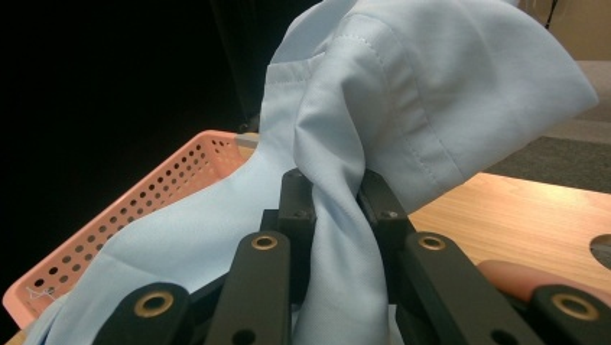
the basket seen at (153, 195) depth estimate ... 410 mm
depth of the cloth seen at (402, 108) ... 96 mm
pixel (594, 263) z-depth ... 293 mm
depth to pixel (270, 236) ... 73 mm
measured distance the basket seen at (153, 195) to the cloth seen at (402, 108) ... 391 mm
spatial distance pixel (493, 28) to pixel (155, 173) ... 406 mm
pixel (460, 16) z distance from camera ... 94 mm
